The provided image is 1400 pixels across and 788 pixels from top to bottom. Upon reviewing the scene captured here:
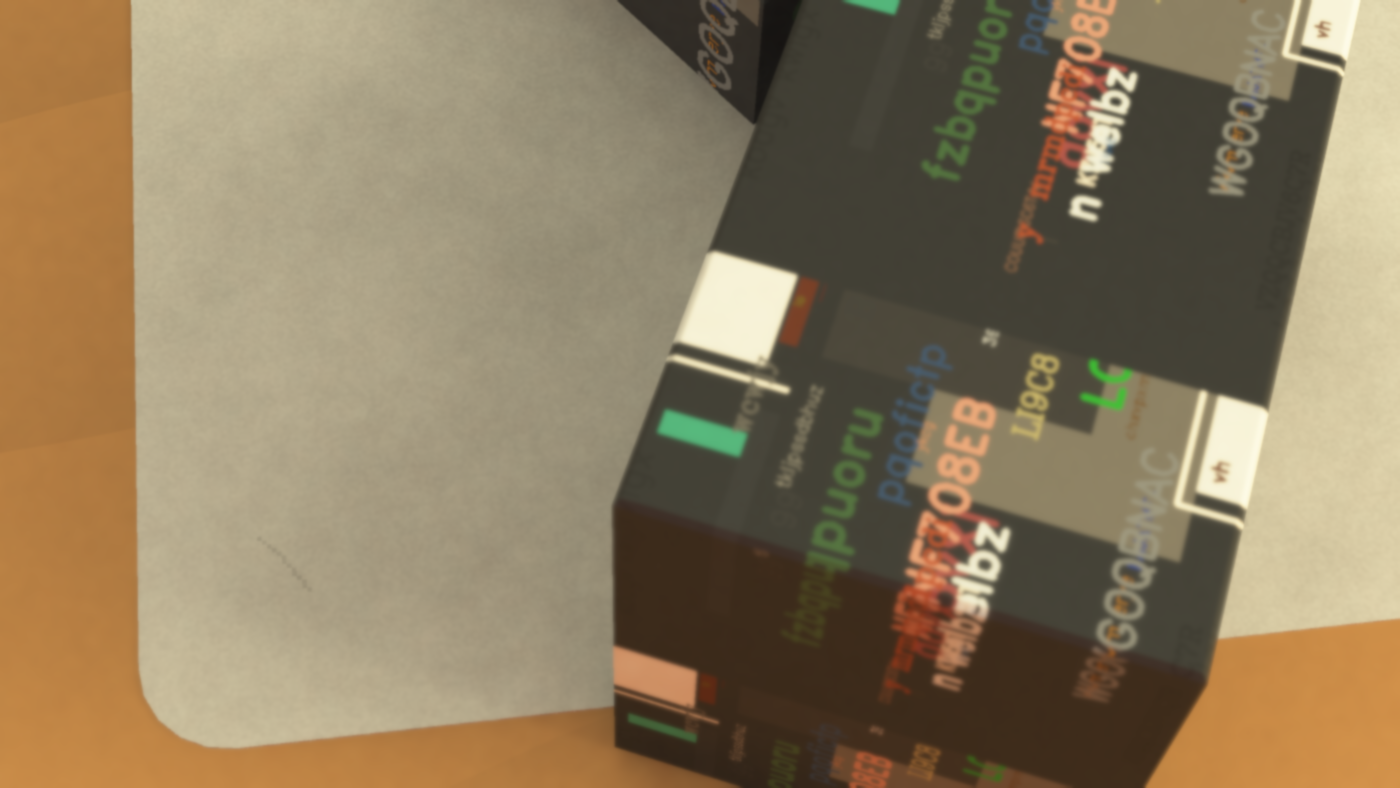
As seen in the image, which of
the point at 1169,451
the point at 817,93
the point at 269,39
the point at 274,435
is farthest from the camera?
the point at 269,39

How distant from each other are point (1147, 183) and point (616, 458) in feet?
0.323

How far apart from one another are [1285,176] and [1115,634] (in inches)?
2.50

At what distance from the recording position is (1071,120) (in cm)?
26.8

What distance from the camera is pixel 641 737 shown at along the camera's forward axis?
0.301 metres

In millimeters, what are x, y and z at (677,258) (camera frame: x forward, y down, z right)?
(347, -21, -3)

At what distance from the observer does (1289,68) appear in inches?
10.73

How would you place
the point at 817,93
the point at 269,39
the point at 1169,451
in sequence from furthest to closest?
the point at 269,39 > the point at 817,93 > the point at 1169,451

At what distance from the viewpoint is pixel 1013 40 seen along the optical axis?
0.273 metres

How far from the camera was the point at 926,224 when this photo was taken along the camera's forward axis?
260mm

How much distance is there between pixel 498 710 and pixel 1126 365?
0.349ft

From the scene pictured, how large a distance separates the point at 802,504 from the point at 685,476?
0.013 meters

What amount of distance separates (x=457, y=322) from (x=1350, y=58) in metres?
0.153

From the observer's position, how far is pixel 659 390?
24.9 centimetres

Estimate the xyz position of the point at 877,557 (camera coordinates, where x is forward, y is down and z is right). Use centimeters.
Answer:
(23.9, 1.7, 1.9)

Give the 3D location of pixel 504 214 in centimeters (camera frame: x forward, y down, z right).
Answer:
(35.0, -2.8, -3.0)

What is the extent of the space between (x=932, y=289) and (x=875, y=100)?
0.088 feet

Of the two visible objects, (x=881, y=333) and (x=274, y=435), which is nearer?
(x=881, y=333)

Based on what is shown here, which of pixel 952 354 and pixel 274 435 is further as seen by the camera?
pixel 274 435

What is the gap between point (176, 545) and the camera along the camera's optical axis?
321 millimetres

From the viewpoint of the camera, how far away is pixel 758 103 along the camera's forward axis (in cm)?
35.4

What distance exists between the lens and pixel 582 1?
37.1 centimetres
